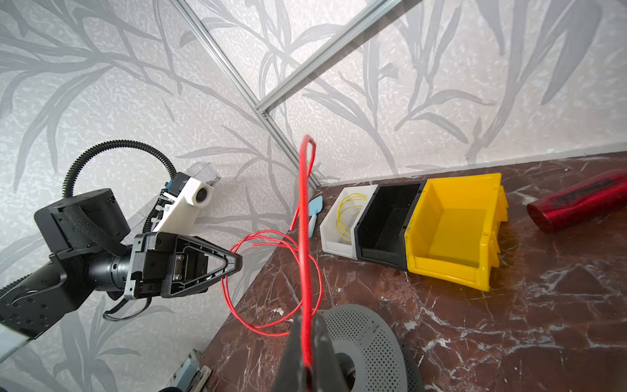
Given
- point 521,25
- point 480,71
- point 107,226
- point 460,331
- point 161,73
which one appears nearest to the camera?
point 107,226

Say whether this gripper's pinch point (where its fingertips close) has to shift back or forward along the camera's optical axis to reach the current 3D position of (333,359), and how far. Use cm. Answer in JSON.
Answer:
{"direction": "back", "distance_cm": 2.6}

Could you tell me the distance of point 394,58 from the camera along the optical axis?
493 mm

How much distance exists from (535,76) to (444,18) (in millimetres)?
184

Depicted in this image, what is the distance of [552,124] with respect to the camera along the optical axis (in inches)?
16.33

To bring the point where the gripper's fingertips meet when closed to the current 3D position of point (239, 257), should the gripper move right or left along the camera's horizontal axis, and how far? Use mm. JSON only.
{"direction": "left", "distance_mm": 77}

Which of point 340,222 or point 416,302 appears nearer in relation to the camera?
point 416,302

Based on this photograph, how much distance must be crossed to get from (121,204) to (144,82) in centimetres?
35.1

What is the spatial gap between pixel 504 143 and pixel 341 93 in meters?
0.402

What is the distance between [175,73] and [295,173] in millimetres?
540

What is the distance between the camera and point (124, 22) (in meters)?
0.650

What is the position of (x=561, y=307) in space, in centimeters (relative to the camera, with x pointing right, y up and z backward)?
(32.7, -13.0, -28.1)

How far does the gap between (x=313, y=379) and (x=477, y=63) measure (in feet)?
1.839

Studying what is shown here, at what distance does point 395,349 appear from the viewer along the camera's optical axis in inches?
11.90

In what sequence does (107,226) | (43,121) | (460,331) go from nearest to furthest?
(107,226) < (460,331) < (43,121)

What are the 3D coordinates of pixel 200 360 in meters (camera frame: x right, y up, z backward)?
(-0.318, -0.461, -0.667)

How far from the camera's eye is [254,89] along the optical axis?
0.830 metres

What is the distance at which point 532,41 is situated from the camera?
36.2 centimetres

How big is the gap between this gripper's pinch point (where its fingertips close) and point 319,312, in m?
0.463

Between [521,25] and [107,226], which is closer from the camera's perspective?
[107,226]

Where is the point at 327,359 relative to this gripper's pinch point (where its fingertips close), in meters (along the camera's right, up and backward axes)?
(0.008, 0.004, 0.027)

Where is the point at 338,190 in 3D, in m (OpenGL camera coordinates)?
(0.125, 0.023, -0.843)

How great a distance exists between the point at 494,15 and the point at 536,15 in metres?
0.054

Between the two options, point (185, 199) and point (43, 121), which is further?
point (43, 121)

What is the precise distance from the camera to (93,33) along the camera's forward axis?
60.9 centimetres

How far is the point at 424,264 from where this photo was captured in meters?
0.385

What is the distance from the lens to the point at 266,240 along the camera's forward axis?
2.919 ft
